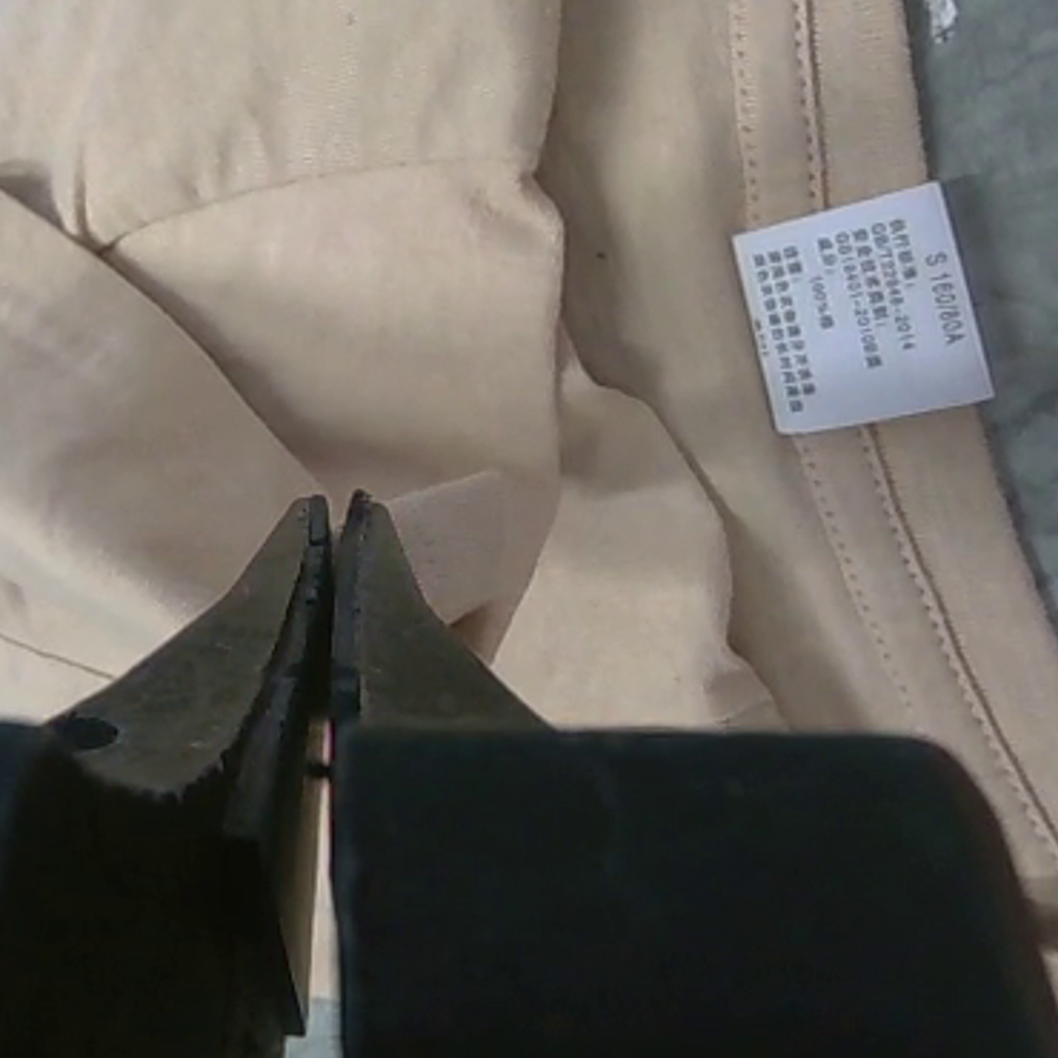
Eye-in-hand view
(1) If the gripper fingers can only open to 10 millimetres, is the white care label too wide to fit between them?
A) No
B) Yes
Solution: B
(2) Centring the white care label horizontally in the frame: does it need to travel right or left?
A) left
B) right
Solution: A
